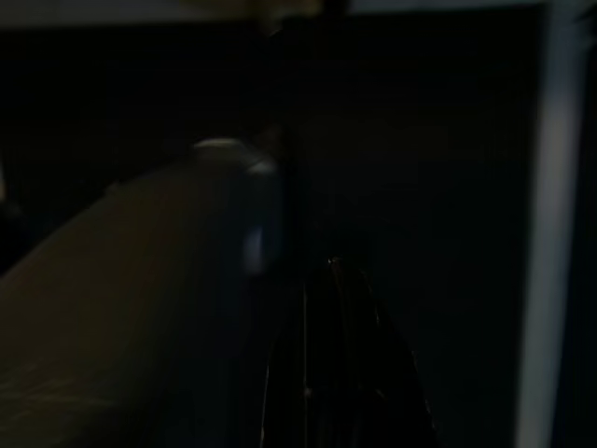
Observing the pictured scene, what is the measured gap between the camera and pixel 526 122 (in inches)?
22.01

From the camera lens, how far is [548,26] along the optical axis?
53.8 centimetres

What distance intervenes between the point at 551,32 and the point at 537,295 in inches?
15.94

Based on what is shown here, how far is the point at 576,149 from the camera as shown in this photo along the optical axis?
1.841ft

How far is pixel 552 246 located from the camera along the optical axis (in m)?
0.587

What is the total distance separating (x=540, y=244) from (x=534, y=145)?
158 mm

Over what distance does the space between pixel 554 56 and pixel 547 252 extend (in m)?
0.298

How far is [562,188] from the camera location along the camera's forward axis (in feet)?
1.881

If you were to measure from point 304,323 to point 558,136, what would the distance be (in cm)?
63.8

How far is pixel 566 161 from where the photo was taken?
22.27 inches

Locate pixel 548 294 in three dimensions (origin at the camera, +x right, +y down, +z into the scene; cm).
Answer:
(40.7, 12.8, 60.0)

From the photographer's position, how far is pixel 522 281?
0.602 metres

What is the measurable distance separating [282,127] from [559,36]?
42.7cm

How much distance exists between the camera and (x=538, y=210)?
1.910ft

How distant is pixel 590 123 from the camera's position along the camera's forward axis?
553 mm

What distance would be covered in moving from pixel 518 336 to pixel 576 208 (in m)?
0.230

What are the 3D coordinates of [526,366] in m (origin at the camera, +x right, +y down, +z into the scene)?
(0.395, 0.261, 0.637)

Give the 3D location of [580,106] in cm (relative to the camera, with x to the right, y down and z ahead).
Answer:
(42.2, -16.4, 55.1)
